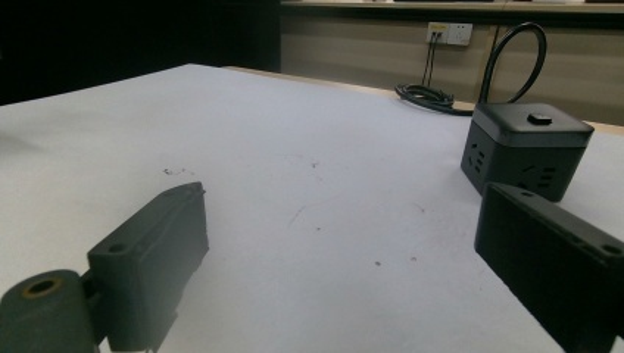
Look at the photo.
Pick the nearer of the socket located at 527,149 and the spot at 421,196.
socket located at 527,149

I need to know: is the spot at 373,52 nearer the camera than the spot at 290,108 is? (Y/N)
N

Depth order question: does the spot at 190,109 come after the spot at 256,208 going away from the camera? (Y/N)
Y

I'd like the distance from the camera to the spot at 604,130. Use metres. Just the number.
0.392

Measure how far the socket located at 527,149 and the spot at 256,208 are from each other. Use metres. Just the number.
0.190

Distance of the spot at 604,130 relative to the spot at 373,52 in metres? Just the number.
1.227

From this vantage point, how far off is the spot at 605,100 in metres? Just the number.
1.161

In the actual world, the spot at 190,109 is how far from the spot at 421,196 in metres? Just the number.
0.320

